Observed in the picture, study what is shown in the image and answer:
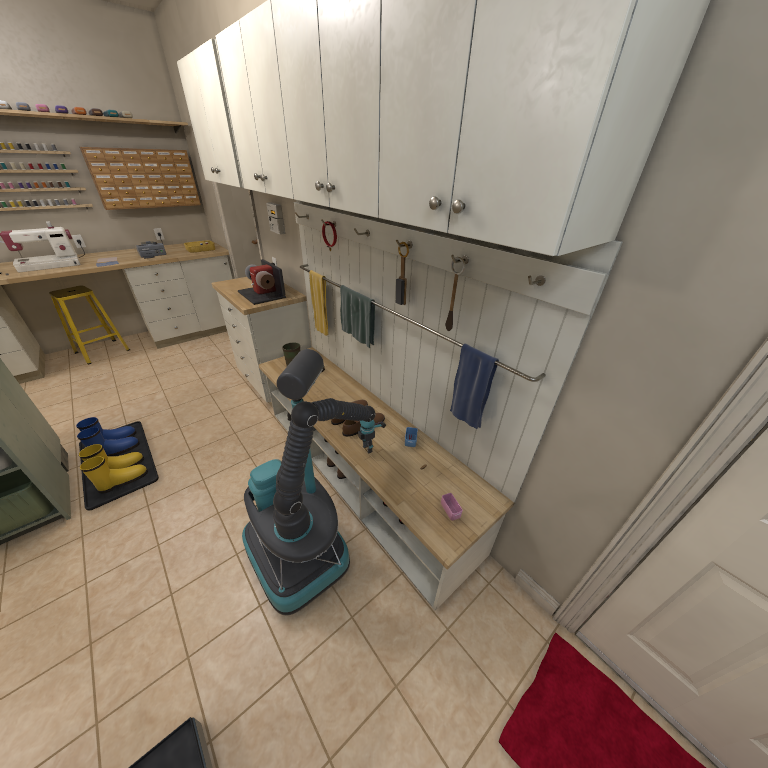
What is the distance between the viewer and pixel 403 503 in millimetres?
1465

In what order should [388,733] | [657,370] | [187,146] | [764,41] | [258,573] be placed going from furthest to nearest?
[187,146] > [258,573] > [388,733] > [657,370] > [764,41]

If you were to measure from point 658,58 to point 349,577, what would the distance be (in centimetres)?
203.0

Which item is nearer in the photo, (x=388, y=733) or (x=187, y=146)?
(x=388, y=733)

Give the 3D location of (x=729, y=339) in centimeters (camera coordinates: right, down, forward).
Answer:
(81.1, -10.4, 76.9)

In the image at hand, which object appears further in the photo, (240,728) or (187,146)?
(187,146)

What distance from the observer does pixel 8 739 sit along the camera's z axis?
118.5 centimetres

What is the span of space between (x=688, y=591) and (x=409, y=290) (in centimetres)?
147.8

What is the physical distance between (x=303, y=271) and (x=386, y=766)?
2518mm

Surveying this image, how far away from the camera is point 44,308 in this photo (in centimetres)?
322.8

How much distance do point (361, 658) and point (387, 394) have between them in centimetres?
126.8

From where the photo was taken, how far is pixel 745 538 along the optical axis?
880 millimetres

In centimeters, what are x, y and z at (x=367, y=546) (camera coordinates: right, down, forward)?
(-9.1, 89.6, 180.4)

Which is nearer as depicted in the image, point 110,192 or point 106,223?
point 110,192

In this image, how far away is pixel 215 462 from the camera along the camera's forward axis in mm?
2264

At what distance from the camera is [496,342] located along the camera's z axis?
1258 mm

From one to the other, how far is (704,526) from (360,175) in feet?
4.88

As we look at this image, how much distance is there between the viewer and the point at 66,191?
9.749 feet

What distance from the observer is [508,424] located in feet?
4.43

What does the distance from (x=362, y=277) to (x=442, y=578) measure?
150.2 cm

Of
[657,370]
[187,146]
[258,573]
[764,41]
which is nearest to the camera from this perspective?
[764,41]

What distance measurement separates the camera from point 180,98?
119.87 inches

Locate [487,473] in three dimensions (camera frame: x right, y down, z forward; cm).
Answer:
(49.1, 42.4, 155.2)
